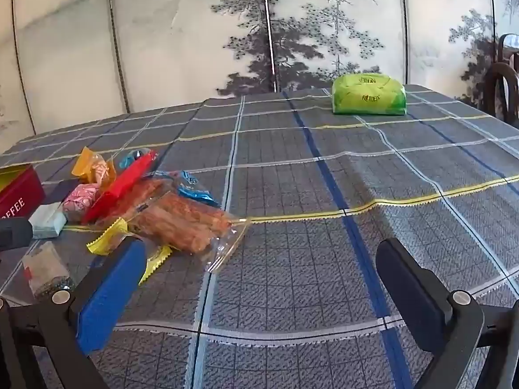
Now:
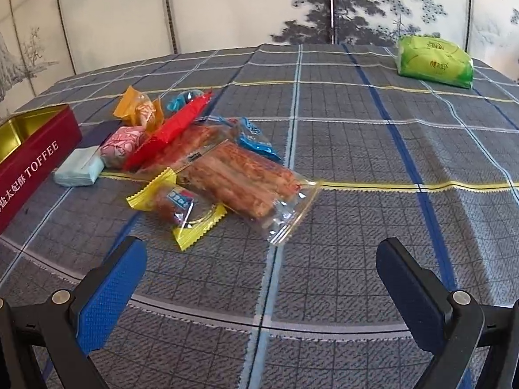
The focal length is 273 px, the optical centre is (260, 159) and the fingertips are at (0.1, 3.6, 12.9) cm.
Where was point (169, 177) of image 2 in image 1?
[121, 226]
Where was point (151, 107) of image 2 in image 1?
[105, 166]
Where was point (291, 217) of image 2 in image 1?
[224, 249]
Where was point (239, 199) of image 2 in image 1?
[180, 239]
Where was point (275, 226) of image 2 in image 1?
[211, 258]
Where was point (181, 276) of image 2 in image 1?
[134, 301]
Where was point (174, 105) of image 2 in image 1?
[125, 163]
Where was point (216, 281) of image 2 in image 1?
[162, 300]
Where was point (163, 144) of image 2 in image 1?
[115, 198]
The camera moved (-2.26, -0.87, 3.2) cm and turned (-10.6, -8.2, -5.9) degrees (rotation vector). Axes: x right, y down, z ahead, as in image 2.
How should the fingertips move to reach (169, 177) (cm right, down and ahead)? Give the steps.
Same point in image 1: (121, 226)
Lens distortion: too large to triangulate
Estimated depth ≈ 19.1 cm
Right of the camera ≈ -6.6 cm
Down from the camera ≈ 1.4 cm
Offset = (right, down, depth) - fingertips = (-6.6, 1.4, 19.1) - (0.1, 3.6, 12.9) = (-6.7, -2.2, 6.2) cm
Would closing now pinch that exact spot? no
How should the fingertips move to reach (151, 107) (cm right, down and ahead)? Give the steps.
Same point in image 1: (105, 166)
Lens distortion: too large to triangulate
Estimated depth ≈ 29.0 cm
Right of the camera ≈ -12.4 cm
Down from the camera ≈ -5.9 cm
Offset = (right, down, depth) - fingertips = (-12.4, -5.9, 29.0) - (0.1, 3.6, 12.9) = (-12.5, -9.5, 16.1) cm
Would closing now pinch that exact spot? no
